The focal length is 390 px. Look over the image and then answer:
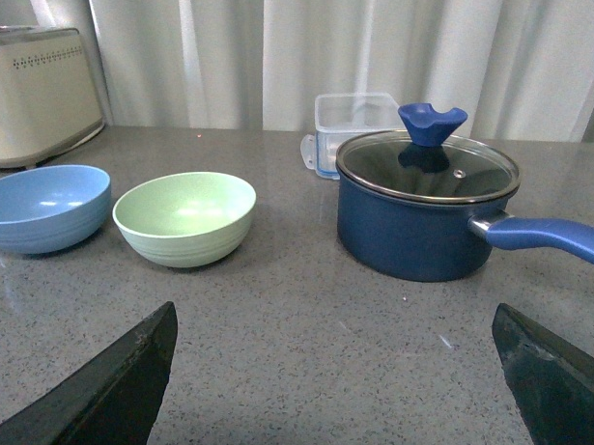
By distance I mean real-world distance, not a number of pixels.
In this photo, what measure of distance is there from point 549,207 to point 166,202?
1.490 feet

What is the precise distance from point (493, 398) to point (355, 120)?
545 millimetres

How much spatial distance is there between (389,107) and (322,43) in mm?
158

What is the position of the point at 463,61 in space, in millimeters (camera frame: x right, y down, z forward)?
(268, -261, 621)

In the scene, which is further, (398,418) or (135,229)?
(135,229)

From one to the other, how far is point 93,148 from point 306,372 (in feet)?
1.890

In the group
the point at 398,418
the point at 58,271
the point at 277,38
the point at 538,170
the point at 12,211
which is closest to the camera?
the point at 398,418

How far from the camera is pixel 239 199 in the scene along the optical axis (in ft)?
1.329

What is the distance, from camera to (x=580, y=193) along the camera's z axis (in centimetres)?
50.7

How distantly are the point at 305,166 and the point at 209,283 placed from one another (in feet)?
0.944

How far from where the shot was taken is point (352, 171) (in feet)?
1.082

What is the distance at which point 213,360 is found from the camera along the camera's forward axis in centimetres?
26.4

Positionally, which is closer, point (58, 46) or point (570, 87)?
point (58, 46)

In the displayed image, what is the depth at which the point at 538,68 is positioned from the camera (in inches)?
24.79

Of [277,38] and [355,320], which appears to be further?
[277,38]

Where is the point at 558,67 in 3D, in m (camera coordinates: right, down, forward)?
(0.425, -0.253, 0.622)

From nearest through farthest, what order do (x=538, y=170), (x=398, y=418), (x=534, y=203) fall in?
(x=398, y=418) → (x=534, y=203) → (x=538, y=170)

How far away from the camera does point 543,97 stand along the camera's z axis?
0.651m

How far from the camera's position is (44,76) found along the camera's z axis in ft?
1.854

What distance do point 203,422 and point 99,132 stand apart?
0.654 meters

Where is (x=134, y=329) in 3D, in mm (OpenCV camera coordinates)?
(-37, 24, 86)

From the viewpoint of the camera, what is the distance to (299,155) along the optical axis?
23.98 inches

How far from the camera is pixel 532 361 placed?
8.5 centimetres
